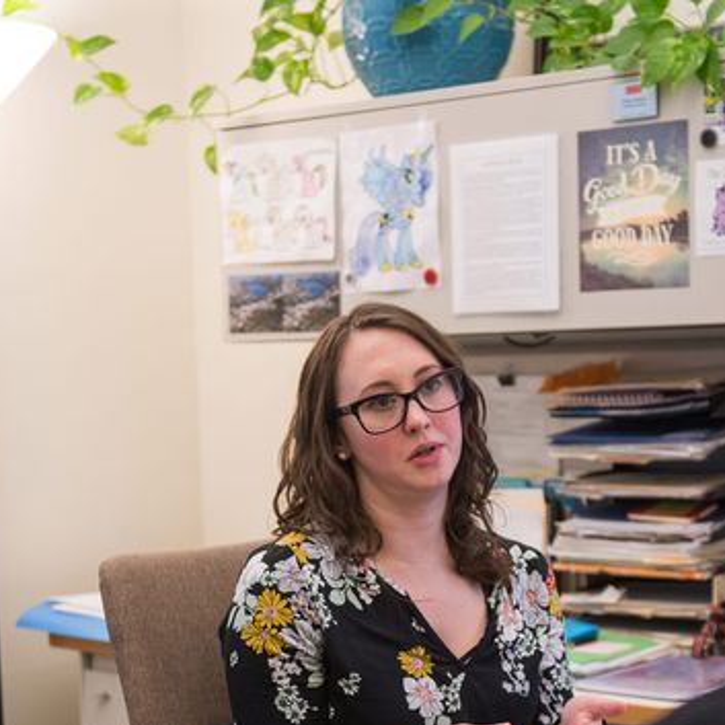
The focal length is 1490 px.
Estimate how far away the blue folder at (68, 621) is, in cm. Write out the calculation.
Endpoints: (16, 619), (109, 637)
Physical size ≈ 16.2 cm
Apparent size = √((109 - 16)² + (637 - 619)²) = 95 px
Distance from the camera = focal length × physical size / apparent size = 1490 × 16.2 / 95 = 254.1 cm
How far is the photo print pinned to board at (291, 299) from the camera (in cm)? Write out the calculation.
Endpoints: (227, 304), (340, 301)
Physical size ≈ 18.9 cm
Apparent size = √((340 - 227)² + (304 - 301)²) = 113 px
Distance from the camera = focal length × physical size / apparent size = 1490 × 18.9 / 113 = 249.2 cm
